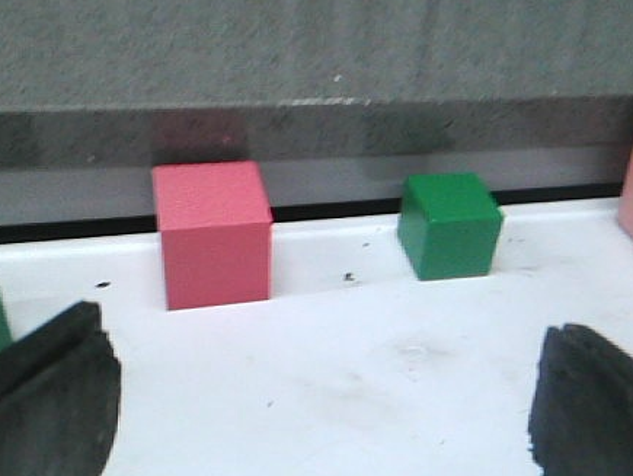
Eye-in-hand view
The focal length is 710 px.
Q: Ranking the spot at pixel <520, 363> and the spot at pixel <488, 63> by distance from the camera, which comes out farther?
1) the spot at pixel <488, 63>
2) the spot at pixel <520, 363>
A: 1
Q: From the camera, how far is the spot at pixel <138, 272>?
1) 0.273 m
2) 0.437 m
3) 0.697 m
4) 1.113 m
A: 2
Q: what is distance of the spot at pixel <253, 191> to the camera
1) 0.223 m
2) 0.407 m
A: 2
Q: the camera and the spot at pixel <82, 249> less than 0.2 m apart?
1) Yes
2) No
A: 2
